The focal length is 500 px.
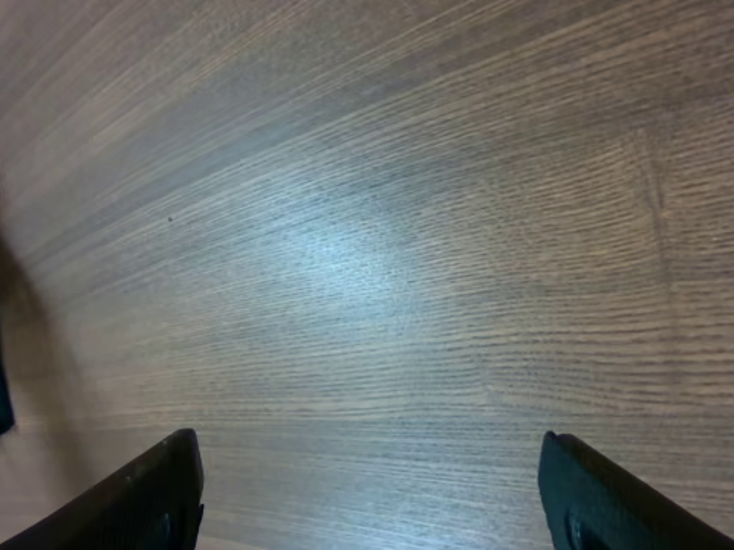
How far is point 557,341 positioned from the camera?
0.195 metres

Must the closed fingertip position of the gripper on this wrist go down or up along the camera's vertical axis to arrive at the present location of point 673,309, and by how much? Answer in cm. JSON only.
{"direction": "up", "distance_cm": 2.2}

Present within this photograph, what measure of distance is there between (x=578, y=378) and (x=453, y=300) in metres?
0.060

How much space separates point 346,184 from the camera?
245mm

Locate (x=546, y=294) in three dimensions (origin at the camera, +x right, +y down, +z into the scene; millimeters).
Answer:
(72, 8, 196)

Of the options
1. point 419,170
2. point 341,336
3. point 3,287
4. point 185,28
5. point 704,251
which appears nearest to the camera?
point 704,251

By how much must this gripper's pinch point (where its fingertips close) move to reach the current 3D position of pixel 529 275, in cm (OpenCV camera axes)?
(6.3, -3.4, 10.4)

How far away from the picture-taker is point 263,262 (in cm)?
28.2

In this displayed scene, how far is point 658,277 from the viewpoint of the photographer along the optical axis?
173 millimetres

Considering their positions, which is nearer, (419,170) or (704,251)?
(704,251)

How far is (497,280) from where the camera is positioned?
206mm

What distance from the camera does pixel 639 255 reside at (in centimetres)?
17.5

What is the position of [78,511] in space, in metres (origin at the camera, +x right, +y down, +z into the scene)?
(-0.036, 0.030, 0.063)

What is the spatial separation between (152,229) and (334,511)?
21.5 cm

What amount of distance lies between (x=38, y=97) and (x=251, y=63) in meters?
0.245

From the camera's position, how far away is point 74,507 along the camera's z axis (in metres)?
0.064

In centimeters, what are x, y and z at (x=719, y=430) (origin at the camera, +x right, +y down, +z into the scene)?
(12.3, 5.4, 16.7)

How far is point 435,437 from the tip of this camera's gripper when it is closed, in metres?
0.146

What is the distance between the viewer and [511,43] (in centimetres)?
19.2

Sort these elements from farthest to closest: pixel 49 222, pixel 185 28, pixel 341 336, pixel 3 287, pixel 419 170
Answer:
pixel 3 287 → pixel 49 222 → pixel 185 28 → pixel 341 336 → pixel 419 170

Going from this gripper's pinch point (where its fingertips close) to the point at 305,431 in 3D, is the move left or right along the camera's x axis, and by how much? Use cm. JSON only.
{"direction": "left", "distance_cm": 3.7}

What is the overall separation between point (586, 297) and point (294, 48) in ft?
0.609

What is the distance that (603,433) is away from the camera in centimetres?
18.9

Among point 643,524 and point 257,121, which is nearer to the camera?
point 643,524

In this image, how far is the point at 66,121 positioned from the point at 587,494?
17.14 inches

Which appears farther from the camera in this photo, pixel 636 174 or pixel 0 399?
pixel 0 399

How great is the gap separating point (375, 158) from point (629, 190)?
0.362ft
